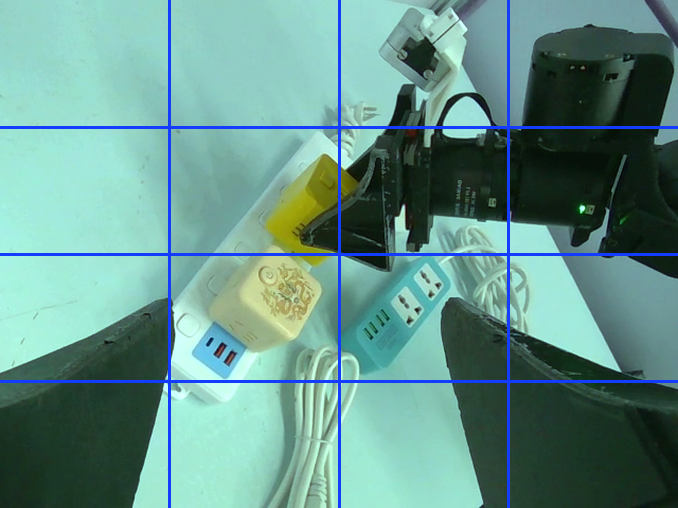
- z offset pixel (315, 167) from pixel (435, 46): 10.3 cm
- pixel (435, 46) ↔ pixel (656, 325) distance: 68.1 cm
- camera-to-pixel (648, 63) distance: 24.0 cm
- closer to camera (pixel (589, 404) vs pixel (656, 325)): Pixel (589, 404)
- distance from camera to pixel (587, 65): 24.1 cm
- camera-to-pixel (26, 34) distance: 38.2 cm
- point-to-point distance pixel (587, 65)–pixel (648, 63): 3.0 cm
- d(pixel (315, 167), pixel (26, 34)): 28.4 cm
